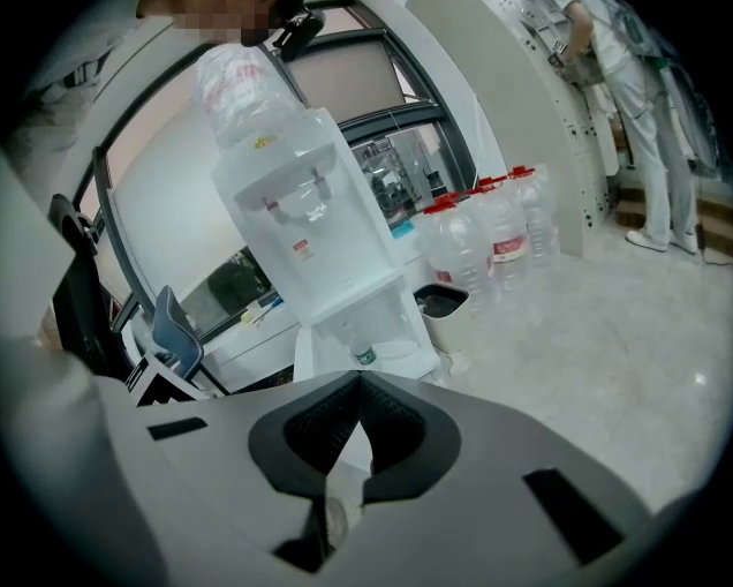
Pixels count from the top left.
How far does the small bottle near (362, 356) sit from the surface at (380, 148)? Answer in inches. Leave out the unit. 51.5
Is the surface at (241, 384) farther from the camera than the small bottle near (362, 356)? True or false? True
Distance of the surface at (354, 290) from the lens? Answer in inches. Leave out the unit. 16.7
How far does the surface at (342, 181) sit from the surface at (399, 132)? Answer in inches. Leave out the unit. 42.8
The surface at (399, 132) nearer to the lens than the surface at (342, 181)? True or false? False
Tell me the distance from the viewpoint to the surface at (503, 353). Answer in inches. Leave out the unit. 19.5
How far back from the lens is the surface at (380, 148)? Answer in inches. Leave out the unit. 39.3
